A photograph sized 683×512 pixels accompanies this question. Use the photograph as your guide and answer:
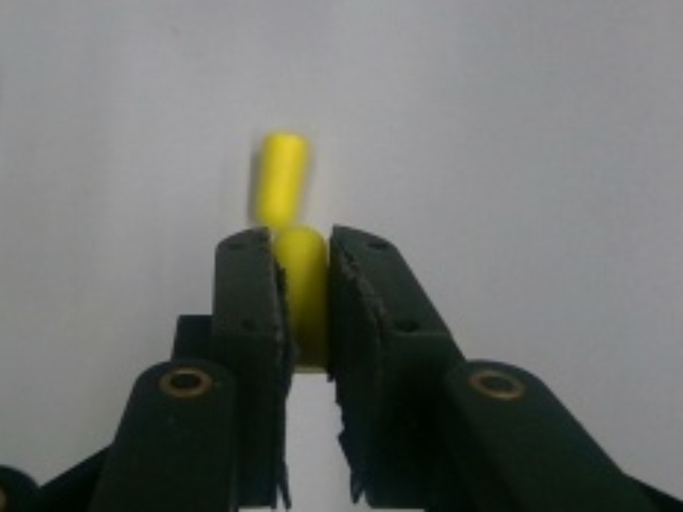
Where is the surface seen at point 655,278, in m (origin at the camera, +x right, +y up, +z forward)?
(0.083, -0.006, 0.185)

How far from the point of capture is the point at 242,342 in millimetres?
72

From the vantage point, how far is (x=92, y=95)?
0.172 m

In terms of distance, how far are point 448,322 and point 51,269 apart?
106 mm

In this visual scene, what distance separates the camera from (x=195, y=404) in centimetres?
6.5

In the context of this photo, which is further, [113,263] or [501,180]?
[501,180]

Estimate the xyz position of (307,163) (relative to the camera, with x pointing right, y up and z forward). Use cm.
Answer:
(-1.0, 2.6, 17.7)

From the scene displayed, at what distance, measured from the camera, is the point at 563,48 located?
196mm

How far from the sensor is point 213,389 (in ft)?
0.219

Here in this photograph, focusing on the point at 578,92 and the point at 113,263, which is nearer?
the point at 113,263

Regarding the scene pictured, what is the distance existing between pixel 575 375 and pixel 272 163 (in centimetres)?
9.6

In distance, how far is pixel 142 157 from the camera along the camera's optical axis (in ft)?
0.560

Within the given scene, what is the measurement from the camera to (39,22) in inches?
6.88

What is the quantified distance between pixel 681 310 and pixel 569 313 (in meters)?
0.030

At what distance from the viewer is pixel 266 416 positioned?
0.071 metres

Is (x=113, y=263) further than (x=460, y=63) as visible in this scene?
No

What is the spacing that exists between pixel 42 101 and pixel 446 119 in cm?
11.4

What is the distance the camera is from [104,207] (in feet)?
0.546

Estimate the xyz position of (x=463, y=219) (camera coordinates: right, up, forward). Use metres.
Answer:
(0.032, 0.010, 0.181)

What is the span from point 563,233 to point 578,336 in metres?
0.028
